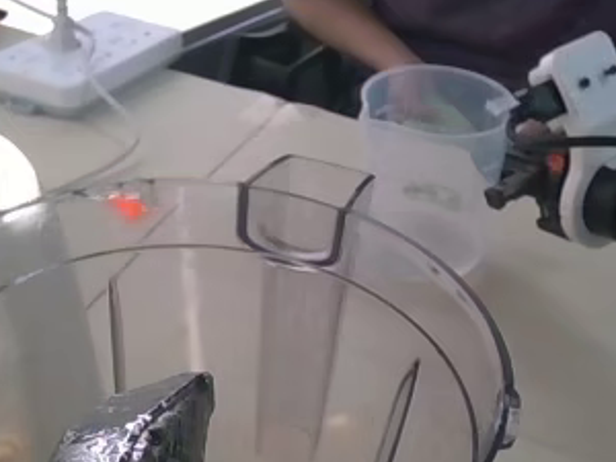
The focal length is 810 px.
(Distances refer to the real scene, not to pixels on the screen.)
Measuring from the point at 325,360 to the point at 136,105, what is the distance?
0.53 metres

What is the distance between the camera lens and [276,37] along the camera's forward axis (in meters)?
1.11

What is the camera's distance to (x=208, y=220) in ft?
0.75

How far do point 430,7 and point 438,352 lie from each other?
2.681ft

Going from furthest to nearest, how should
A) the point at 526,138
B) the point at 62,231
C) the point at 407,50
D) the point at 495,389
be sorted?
the point at 407,50 → the point at 526,138 → the point at 62,231 → the point at 495,389

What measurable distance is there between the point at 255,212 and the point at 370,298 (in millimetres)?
40

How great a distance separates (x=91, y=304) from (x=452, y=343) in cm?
10.0

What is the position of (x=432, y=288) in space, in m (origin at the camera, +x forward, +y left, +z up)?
(0.200, -0.031, -0.014)

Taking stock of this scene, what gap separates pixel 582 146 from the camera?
0.45 meters

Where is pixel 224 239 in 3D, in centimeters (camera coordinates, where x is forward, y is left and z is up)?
(23.0, 2.3, -0.3)

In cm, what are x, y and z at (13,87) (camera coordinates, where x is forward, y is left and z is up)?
(66.2, 22.9, 11.0)

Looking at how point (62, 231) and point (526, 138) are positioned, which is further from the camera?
point (526, 138)

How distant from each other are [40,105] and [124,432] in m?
0.62

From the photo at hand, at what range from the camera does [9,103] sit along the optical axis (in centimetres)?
67.1

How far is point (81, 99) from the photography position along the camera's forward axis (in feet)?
2.17

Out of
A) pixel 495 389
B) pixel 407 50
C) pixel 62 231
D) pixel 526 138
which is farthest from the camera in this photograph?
pixel 407 50

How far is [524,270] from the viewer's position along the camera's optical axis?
1.804 ft

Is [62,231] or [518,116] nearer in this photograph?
[62,231]

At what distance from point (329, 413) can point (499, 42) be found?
780mm

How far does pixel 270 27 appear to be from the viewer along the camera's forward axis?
114.6 centimetres

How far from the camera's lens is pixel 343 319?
0.735ft

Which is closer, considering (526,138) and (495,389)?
(495,389)

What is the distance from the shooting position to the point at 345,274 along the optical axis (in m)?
0.22
